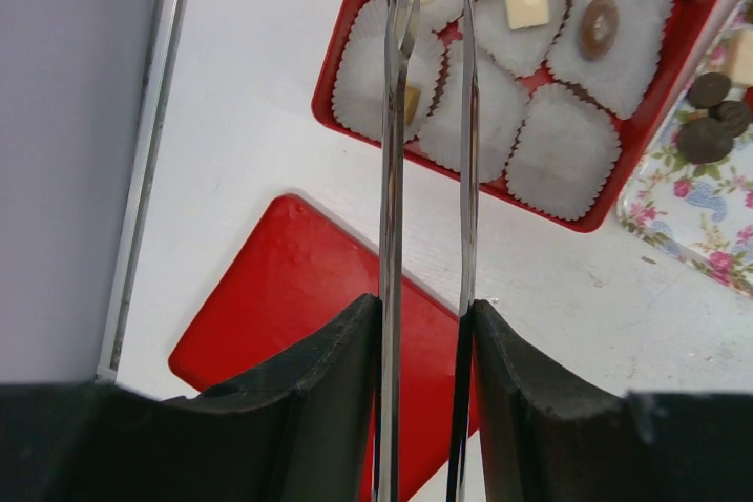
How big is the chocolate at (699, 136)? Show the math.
Actual span ≈ 3.4 cm
Endpoints: (687, 124), (721, 158)
Apparent span = √((721 − 687)² + (158 − 124)²) = 48 px
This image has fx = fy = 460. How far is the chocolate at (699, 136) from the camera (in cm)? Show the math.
Distance from the camera = focal length × actual span / apparent span = 460 × 3.4 / 48 = 32.6 cm
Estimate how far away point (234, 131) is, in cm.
35.2
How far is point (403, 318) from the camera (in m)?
0.377
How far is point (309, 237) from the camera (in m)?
0.366
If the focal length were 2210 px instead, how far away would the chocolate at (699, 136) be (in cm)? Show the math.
Distance from the camera = focal length × actual span / apparent span = 2210 × 3.4 / 48 = 156.5 cm
